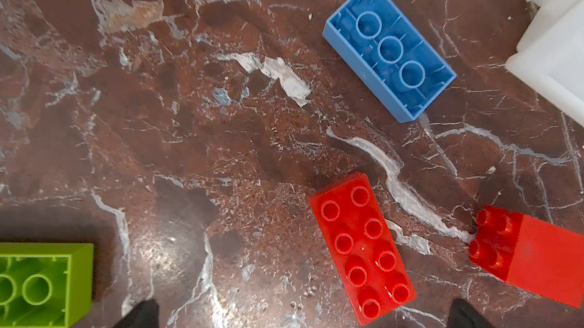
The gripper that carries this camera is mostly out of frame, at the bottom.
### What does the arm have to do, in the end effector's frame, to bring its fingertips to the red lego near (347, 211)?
2.5 cm right / 2.1 cm down / 7.0 cm forward

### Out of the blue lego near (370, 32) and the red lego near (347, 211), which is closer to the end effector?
red lego

